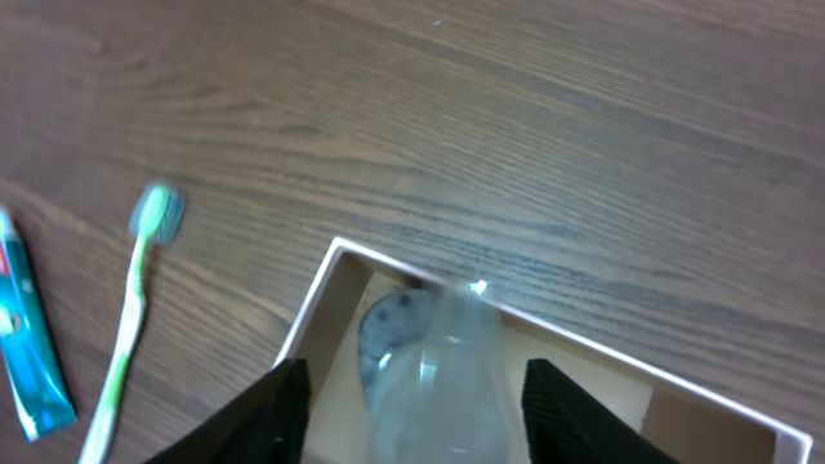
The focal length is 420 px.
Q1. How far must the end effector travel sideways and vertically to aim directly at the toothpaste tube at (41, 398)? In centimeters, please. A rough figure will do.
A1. left by 22cm and down by 13cm

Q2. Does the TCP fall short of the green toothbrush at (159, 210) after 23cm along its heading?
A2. no

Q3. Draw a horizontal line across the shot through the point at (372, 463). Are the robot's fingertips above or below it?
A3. above

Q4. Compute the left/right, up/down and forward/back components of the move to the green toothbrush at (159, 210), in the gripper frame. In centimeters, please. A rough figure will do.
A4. left by 16cm, down by 3cm and forward by 17cm

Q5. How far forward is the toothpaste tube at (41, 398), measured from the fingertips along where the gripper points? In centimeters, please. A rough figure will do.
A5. 11cm

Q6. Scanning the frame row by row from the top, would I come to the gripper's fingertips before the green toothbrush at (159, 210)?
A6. no

